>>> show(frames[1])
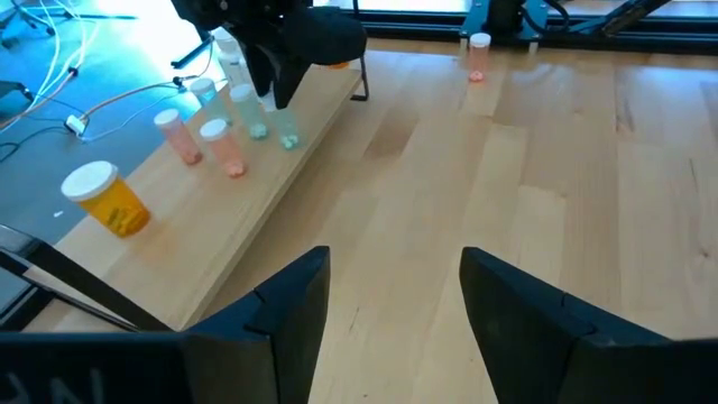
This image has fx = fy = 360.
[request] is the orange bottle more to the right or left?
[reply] left
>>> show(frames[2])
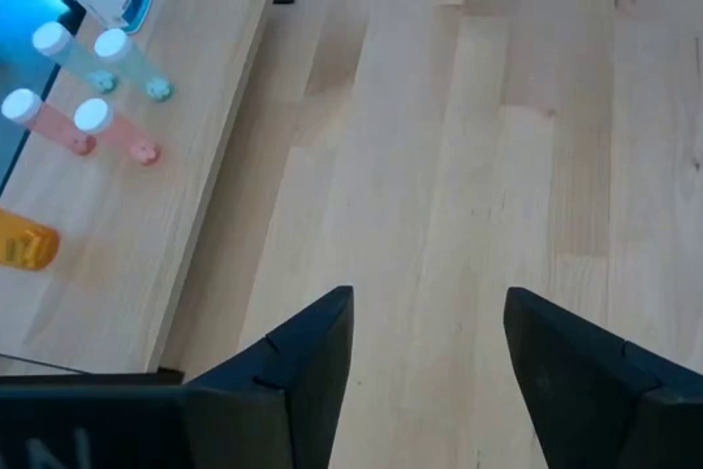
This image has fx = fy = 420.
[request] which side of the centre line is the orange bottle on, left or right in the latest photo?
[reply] left
